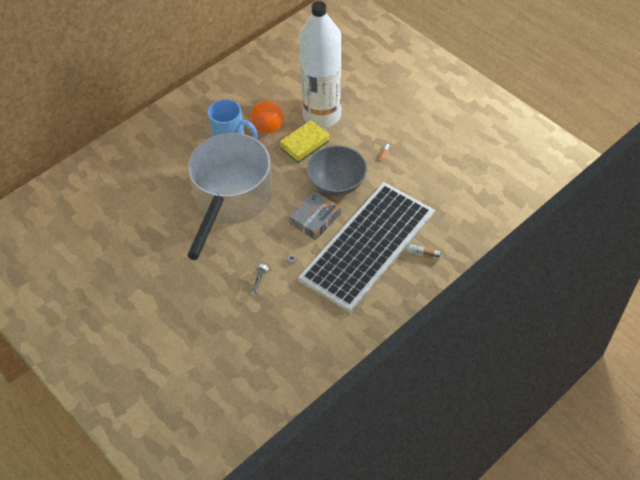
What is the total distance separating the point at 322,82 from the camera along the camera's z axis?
196.9cm

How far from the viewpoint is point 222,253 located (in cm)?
188.8

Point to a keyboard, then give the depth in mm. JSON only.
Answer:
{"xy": [366, 247], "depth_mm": 1869}

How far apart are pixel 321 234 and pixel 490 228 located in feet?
1.146

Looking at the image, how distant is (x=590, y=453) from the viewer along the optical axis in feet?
7.666

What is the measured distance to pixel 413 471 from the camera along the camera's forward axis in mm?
1754

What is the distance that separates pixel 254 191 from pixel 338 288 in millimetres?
264

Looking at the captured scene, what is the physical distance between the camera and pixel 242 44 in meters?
2.311

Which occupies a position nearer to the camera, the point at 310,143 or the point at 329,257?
the point at 329,257

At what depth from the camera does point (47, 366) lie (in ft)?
5.725

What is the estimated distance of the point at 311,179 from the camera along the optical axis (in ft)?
6.342

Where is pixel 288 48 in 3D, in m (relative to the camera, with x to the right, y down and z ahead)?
(-0.076, -0.463, 2.237)

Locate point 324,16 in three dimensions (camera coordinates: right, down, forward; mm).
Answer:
(9, -450, 1865)

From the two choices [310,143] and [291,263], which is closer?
[291,263]

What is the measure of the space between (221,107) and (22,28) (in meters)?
0.437

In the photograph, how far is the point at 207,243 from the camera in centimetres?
190.4

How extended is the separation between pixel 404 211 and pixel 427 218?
0.163 ft

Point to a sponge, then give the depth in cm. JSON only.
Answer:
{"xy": [304, 141], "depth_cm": 202.7}

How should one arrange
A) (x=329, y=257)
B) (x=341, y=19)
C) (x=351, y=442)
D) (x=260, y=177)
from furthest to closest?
1. (x=341, y=19)
2. (x=260, y=177)
3. (x=329, y=257)
4. (x=351, y=442)
